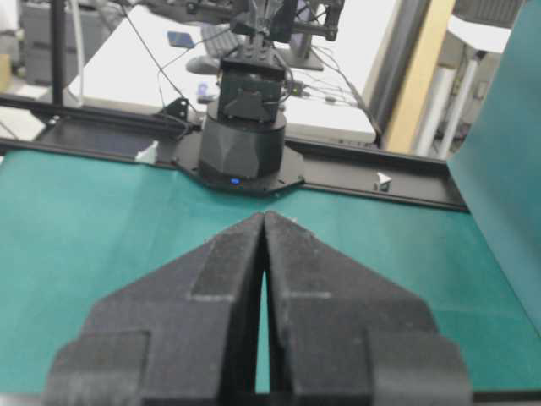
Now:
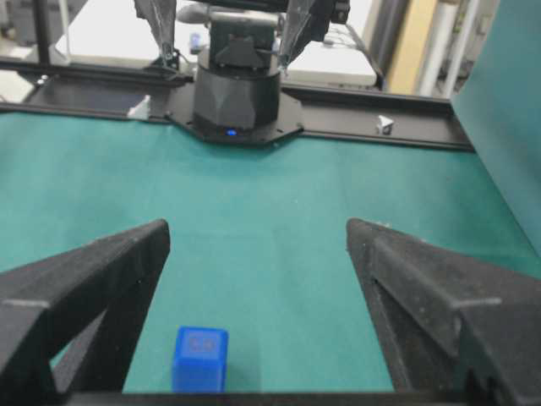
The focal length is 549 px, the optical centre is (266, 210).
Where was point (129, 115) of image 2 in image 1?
[137, 159]
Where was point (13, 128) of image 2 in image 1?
[23, 165]
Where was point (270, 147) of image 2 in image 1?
[271, 197]
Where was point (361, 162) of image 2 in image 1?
[359, 217]
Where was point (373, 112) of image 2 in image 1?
[372, 169]
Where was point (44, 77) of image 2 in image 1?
[56, 117]
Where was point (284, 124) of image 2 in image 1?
[286, 176]
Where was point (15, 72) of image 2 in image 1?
[28, 111]
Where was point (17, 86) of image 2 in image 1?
[29, 125]
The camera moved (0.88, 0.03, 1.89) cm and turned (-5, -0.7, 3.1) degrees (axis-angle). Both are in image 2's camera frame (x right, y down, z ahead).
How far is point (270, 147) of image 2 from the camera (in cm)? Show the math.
In image 1: (271, 197)
Lens distortion: small
Corrected for the turn = (271, 197) rotated by (5, 0.7, -3.1) degrees = (276, 148)
Shift in x = 276 - 270 = 6 px, too small to triangulate
Estimated depth ~ 73.6 cm
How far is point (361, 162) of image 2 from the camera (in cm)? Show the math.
In image 1: (359, 217)
Lens distortion: small
Corrected for the turn = (359, 217) rotated by (5, 0.7, -3.1) degrees = (365, 164)
Shift in x = 365 - 361 = 4 px, too small to triangulate
Estimated depth ~ 73.0 cm
